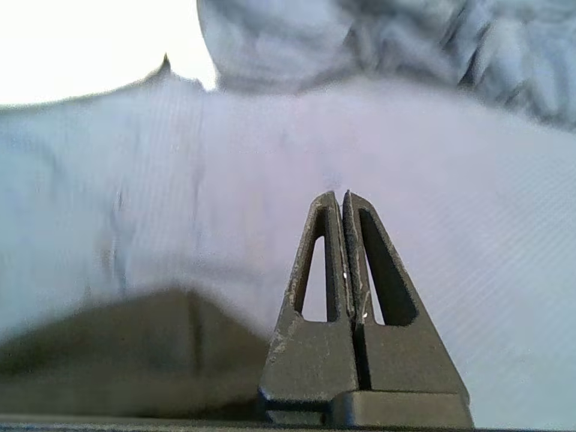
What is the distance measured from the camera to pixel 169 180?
40.0 centimetres

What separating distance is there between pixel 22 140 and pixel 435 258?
0.442 m

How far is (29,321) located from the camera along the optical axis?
0.295 metres

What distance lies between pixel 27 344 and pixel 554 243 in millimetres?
512

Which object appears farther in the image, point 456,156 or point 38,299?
point 456,156

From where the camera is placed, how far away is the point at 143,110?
458mm

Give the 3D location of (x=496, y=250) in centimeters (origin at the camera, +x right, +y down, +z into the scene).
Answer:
(22.6, 3.7, 40.4)

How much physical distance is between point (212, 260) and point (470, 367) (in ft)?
0.801

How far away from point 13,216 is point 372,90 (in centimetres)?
44.8

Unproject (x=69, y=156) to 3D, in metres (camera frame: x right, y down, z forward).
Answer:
(-0.223, -0.061, 0.401)

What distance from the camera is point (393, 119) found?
51.5cm

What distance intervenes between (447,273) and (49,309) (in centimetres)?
35.4

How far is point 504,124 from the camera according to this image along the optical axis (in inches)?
21.25

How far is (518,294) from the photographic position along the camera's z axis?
1.221 feet

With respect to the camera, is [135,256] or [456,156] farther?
[456,156]

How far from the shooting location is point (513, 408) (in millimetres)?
307

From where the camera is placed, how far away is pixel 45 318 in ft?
0.979

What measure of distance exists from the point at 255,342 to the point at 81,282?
150 mm

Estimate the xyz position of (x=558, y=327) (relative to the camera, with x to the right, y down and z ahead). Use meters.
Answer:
(0.259, 0.107, 0.354)

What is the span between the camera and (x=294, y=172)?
0.434 m
